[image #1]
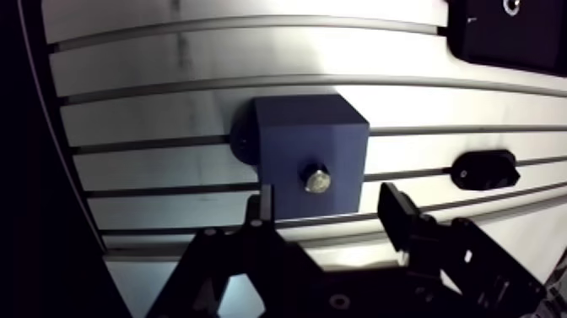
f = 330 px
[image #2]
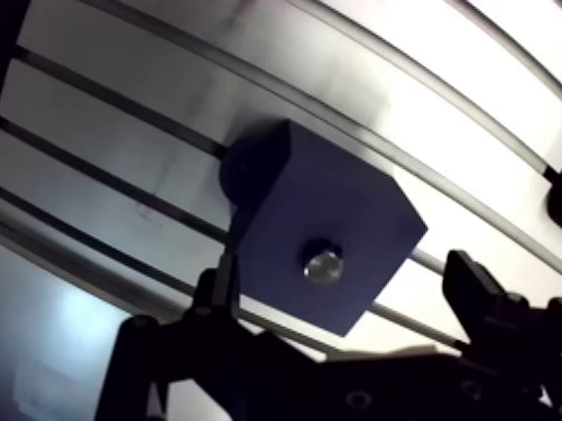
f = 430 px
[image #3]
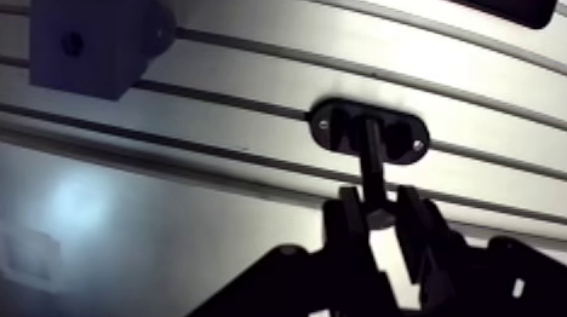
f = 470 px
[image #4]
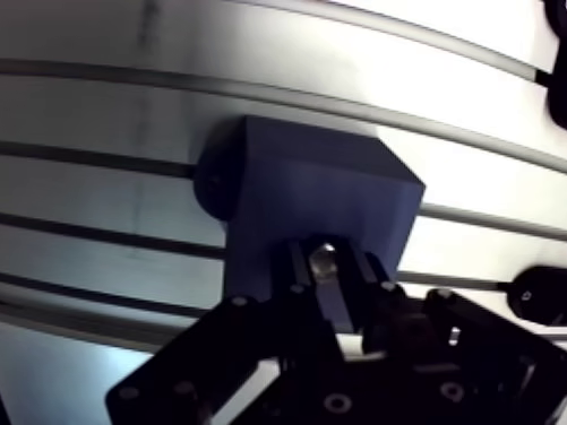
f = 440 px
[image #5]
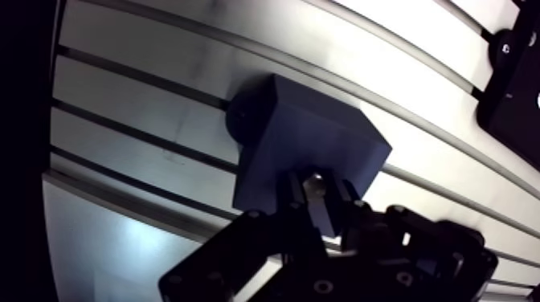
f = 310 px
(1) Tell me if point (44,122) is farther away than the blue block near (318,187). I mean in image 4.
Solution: Yes.
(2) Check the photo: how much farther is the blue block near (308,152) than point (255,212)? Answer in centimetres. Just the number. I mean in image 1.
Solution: 6.8
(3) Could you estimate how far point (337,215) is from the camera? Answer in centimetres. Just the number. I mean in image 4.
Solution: 17.3
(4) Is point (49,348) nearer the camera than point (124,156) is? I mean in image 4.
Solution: No.
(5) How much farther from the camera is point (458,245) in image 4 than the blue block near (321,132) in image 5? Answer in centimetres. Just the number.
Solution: 10.8
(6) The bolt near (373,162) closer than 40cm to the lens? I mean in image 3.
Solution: Yes.
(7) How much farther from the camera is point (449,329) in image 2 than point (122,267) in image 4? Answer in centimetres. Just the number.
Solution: 4.8
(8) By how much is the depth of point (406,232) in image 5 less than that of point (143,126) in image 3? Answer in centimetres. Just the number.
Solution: 27.8
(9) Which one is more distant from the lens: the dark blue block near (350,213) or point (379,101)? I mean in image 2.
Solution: point (379,101)
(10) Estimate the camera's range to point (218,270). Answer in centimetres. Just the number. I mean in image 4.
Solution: 26.7
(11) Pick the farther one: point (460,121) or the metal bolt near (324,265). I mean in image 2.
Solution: point (460,121)
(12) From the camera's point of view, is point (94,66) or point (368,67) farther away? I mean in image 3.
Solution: point (368,67)
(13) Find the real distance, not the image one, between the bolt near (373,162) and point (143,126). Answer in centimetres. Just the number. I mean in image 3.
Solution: 26.9
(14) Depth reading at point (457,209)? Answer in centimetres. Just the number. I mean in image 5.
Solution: 27.7
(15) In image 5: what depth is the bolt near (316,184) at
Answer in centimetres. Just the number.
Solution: 17.0
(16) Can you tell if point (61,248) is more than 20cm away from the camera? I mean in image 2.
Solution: Yes.
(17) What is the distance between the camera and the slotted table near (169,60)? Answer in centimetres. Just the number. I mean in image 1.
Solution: 24.3
